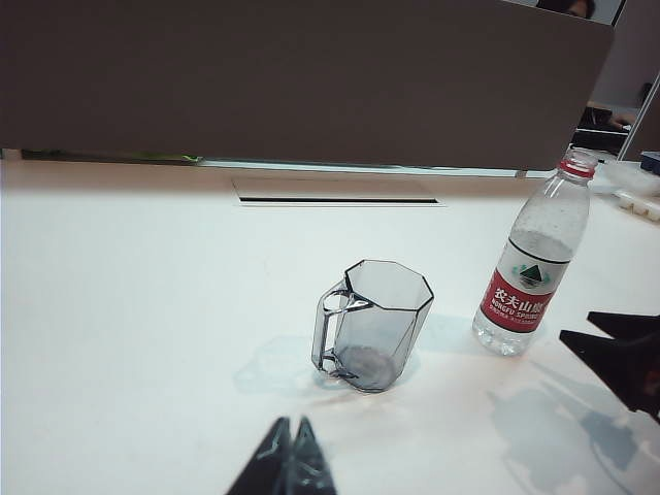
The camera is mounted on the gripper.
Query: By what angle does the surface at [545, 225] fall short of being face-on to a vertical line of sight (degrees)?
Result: 81 degrees.
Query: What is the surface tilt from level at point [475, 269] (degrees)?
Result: 0 degrees.
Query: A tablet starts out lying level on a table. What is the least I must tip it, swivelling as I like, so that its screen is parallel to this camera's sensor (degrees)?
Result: 61 degrees.
